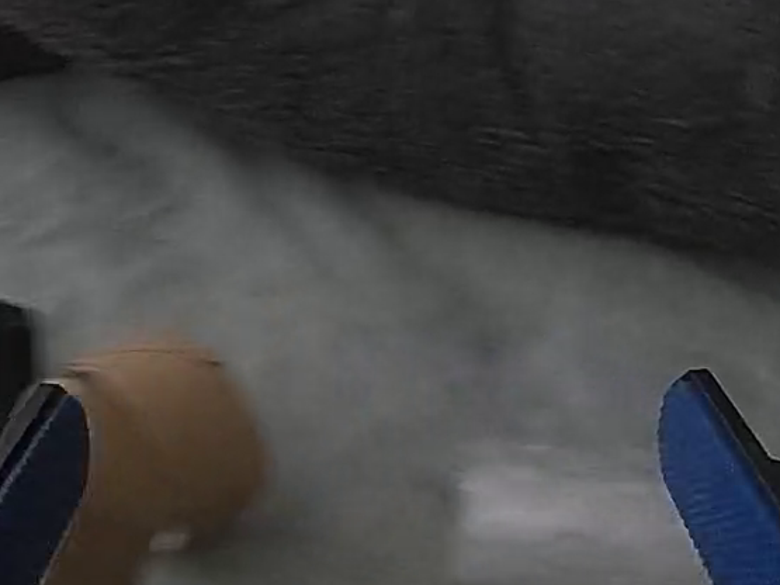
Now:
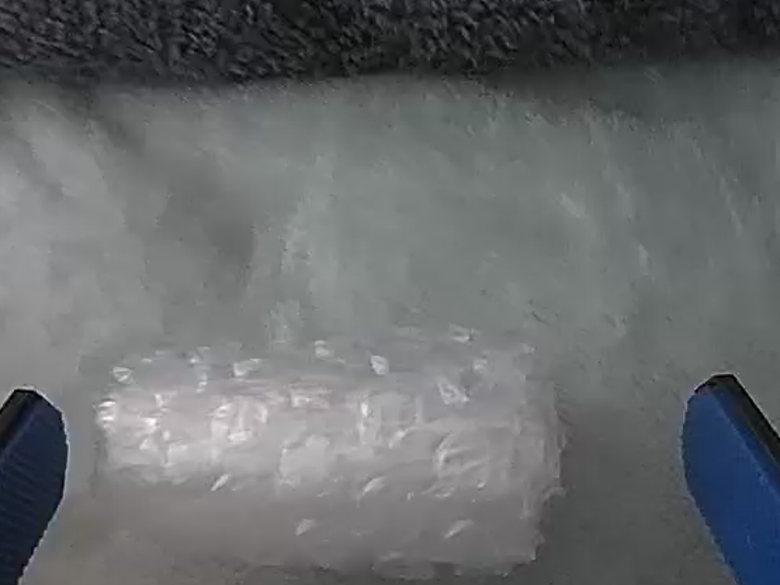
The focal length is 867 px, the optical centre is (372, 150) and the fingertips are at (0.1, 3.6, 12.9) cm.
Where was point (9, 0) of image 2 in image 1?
[328, 96]
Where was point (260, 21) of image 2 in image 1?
[553, 176]
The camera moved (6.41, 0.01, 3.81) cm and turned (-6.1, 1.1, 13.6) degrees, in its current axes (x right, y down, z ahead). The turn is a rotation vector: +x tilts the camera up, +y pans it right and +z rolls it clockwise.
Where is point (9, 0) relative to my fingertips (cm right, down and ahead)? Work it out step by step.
Match in image 1: (328, 96)
Lens distortion: too large to triangulate
Depth ≈ 19.1 cm
Right of the camera ≈ -8.6 cm
Down from the camera ≈ -3.6 cm
Offset = (right, down, depth) − fingertips = (-8.6, -3.6, 19.1) − (0.1, 3.6, 12.9) = (-8.7, -7.2, 6.2) cm
Would closing now pinch that exact spot? no
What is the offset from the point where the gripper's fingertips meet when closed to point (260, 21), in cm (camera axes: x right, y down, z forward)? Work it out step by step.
Match in image 1: (553, 176)
Lens distortion: small
Corrected for the turn = (553, 176) rotated by (6.1, -1.1, -13.6) degrees = (527, 43)
Disparity in x = 527 − 260 = 267 px
Pixels from centre = 527 − 372 = 155 px
Depth = (focal length × move right − pixels from centre × move ahead) ÷ disparity = (867 × 6.41 − 155 × 3.81) ÷ 267 = (5557.47 − 590.55) ÷ 267 = 4966.92 ÷ 267 = 18.6 cm
Right of the camera = (x − centre x) × depth ÷ focal length = (260 − 372) × 18.6 ÷ 867 = -2.4 cm
Down from the camera = (y − centre y) × depth ÷ focal length = (21 − 150) × 18.6 ÷ 867 = -2.8 cm
Offset = (right, down, depth) − fingertips = (-2.4, -2.8, 18.6) − (0.1, 3.6, 12.9) = (-2.5, -6.4, 5.7) cm
Would closing now pinch that exact spot? no
